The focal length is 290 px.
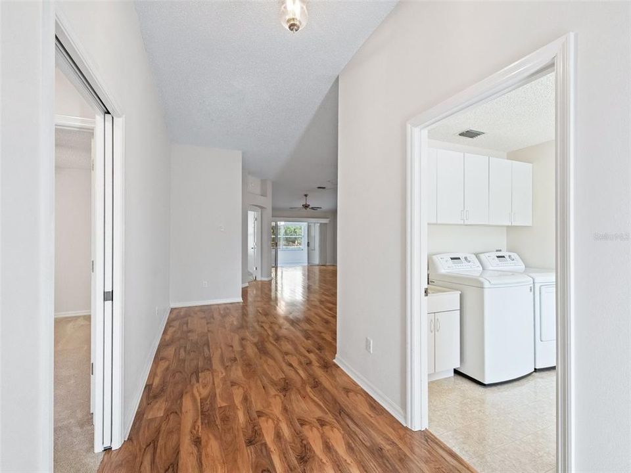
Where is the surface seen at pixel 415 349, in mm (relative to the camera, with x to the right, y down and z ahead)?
(636, 715, 1854)

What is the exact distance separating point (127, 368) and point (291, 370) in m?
1.35

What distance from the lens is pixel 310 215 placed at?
13.1 metres

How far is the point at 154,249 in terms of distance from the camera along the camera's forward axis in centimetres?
310

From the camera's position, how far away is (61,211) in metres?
4.28

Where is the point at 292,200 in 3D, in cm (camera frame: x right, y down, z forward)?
(-86, -139, 1113)

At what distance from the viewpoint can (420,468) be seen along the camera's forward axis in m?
1.55

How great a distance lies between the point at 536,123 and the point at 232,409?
3.70m

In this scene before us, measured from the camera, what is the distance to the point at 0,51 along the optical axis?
25.7 inches

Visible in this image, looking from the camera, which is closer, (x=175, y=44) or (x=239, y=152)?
(x=175, y=44)

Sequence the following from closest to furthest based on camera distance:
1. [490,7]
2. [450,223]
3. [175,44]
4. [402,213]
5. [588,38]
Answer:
[588,38] < [490,7] < [402,213] < [175,44] < [450,223]

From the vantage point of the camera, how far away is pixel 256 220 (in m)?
8.36

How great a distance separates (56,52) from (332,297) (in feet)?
18.0

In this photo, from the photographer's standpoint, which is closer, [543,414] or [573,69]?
[573,69]

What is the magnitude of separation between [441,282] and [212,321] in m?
3.15

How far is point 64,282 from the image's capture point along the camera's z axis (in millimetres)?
4523

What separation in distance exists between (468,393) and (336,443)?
1285mm

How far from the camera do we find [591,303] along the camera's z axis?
1008 mm

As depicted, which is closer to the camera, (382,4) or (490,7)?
(490,7)

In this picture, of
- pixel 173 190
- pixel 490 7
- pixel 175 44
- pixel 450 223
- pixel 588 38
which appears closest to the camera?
pixel 588 38

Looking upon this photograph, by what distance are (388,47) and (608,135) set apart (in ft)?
5.34

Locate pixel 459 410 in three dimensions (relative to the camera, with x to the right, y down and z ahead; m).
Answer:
(1.05, 1.27, 2.12)

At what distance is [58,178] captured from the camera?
4.26 metres
